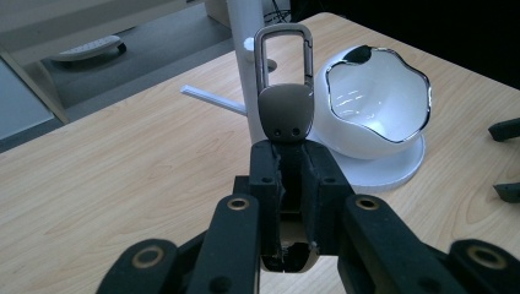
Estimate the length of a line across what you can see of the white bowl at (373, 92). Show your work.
Physical size: about 13.1 cm
Edge pixels: (369, 159), (375, 47)
Size in pixels = sqrt((375 - 369)^2 + (159 - 47)^2) = 112 px
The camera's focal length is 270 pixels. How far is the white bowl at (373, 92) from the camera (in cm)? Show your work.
Distance = focal length * physical size / size in pixels = 270 * 13.1 / 112 = 31.6 cm
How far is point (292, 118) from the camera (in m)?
0.117
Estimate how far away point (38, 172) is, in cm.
36.1
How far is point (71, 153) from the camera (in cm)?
37.9
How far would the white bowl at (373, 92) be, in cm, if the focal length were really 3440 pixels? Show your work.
Distance = focal length * physical size / size in pixels = 3440 * 13.1 / 112 = 402.4 cm
